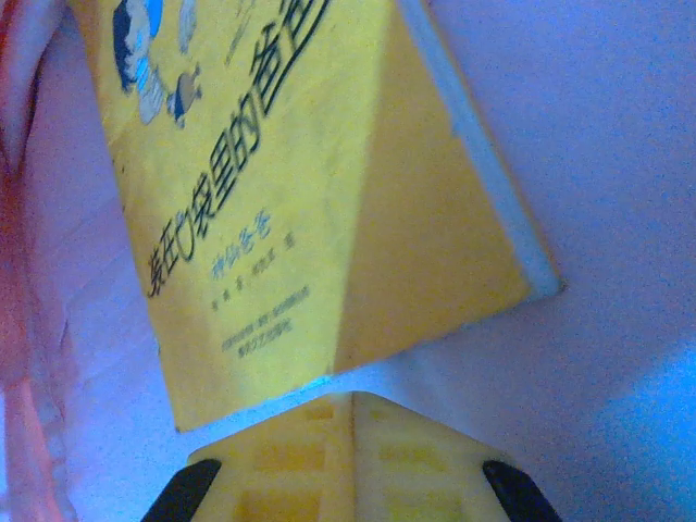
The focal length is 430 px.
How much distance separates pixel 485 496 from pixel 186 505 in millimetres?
39

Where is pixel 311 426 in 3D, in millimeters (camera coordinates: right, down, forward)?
(-6, 30, 75)

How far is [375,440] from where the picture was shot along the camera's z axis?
7.1 centimetres

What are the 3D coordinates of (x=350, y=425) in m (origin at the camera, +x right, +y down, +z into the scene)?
(0.001, 0.029, 0.075)

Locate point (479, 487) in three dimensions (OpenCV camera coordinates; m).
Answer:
(0.018, 0.031, 0.058)

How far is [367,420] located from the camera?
0.077 meters

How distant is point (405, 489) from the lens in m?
0.059

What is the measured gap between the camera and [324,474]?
6.2 cm

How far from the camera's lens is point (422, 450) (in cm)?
7.1

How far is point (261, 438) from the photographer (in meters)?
0.072

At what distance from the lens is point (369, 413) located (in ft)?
0.260

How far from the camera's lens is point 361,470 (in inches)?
2.43

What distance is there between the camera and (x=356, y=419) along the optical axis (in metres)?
0.077
